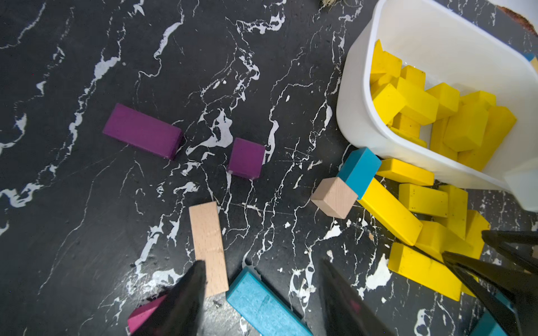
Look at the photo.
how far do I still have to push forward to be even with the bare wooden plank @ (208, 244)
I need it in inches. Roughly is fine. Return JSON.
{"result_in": 2}
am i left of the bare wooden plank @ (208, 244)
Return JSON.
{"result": false}
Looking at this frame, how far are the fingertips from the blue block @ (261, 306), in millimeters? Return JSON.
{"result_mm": 103}
